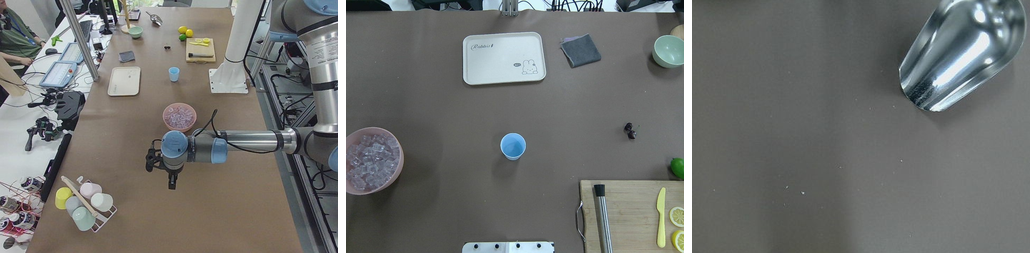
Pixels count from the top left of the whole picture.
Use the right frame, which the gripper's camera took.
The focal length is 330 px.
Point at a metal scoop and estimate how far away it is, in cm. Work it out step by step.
Pixel: (965, 46)
Endpoints: (930, 15), (1002, 68)
Size in pixels = √((1002 - 930)² + (68 - 15)²) = 89 px
Real size ≈ 9.6 cm
Depth = focal length · real size / size in pixels = 330 · 9.6 / 89 = 35.6 cm
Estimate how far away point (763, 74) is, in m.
0.380
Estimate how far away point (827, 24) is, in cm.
38.2
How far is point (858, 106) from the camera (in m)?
0.381
